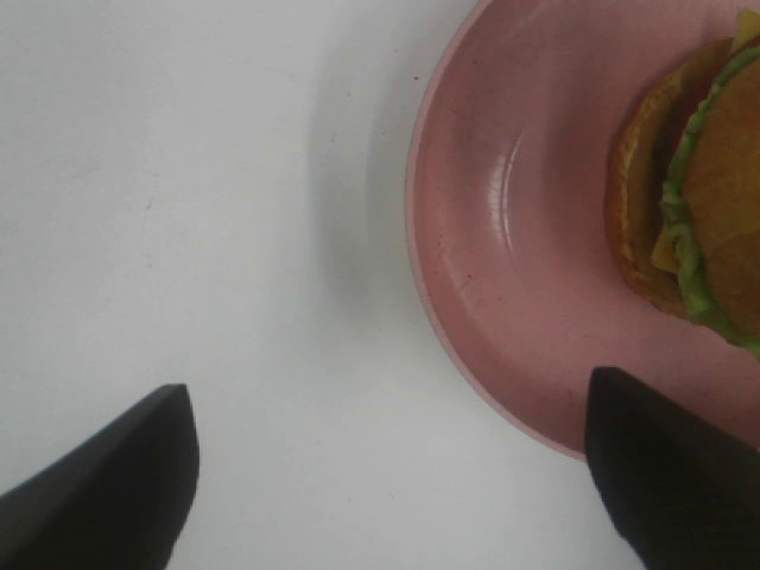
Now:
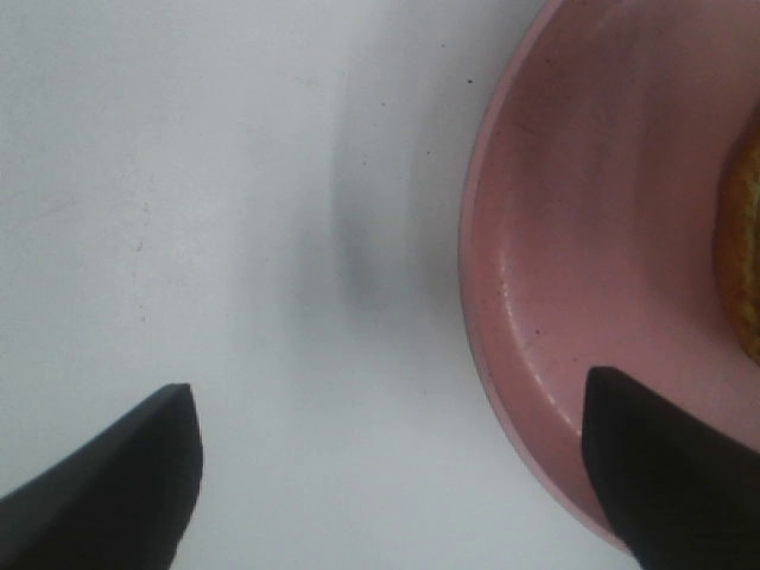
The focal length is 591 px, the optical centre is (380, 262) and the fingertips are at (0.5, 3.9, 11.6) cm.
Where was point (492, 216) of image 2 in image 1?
[430, 183]
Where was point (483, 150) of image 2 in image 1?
[423, 126]
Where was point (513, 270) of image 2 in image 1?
[449, 227]
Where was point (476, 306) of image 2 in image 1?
[420, 254]
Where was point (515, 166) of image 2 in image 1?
[449, 142]
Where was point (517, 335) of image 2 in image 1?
[453, 278]
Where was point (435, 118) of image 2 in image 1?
[389, 106]
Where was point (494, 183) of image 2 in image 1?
[432, 155]
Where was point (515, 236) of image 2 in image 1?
[450, 200]
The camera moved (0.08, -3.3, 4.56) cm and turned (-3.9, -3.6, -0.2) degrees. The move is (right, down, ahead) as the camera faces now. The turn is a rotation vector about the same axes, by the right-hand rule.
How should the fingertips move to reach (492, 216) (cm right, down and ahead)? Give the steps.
Same point in image 1: (430, 183)
Lens distortion: small
Corrected for the turn = (430, 183) rotated by (3.9, 3.6, 0.2) degrees = (469, 141)
Disparity in y = 141 − 216 = -75 px
Pixels from centre = 141 − 262 = -121 px
Depth = (focal length × move down − pixels from centre × move ahead) / disparity = (591 × (-3.3) − (-121) × 4.56) / (-75) = (-1950.3 − (-551.76)) / (-75) = -1398.54 / (-75) = 18.6 cm
Right of the camera = (x − centre x) × depth / focal length = (492 − 380) × 18.6 / 591 = 3.5 cm
Down from the camera = (y − centre y) × depth / focal length = (216 − 262) × 18.6 / 591 = -1.4 cm
Offset = (right, down, depth) − fingertips = (3.5, -1.4, 18.6) − (0.5, 3.9, 11.6) = (3.0, -5.3, 7.0) cm
Between the fingers? no
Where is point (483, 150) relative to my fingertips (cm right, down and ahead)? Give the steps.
Same point in image 1: (423, 126)
Lens distortion: small
Corrected for the turn = (423, 126) rotated by (3.9, 3.6, 0.2) degrees = (462, 82)
Disparity in y = 82 − 150 = -68 px
Pixels from centre = 82 − 262 = -180 px
Depth = (focal length × move down − pixels from centre × move ahead) / disparity = (591 × (-3.3) − (-180) × 4.56) / (-68) = (-1950.3 − (-820.8)) / (-68) = -1129.5 / (-68) = 16.6 cm
Right of the camera = (x − centre x) × depth / focal length = (483 − 380) × 16.6 / 591 = 2.9 cm
Down from the camera = (y − centre y) × depth / focal length = (150 − 262) × 16.6 / 591 = -3.1 cm
Offset = (right, down, depth) − fingertips = (2.9, -3.1, 16.6) − (0.5, 3.9, 11.6) = (2.4, -7.0, 5.0) cm
Between the fingers? no
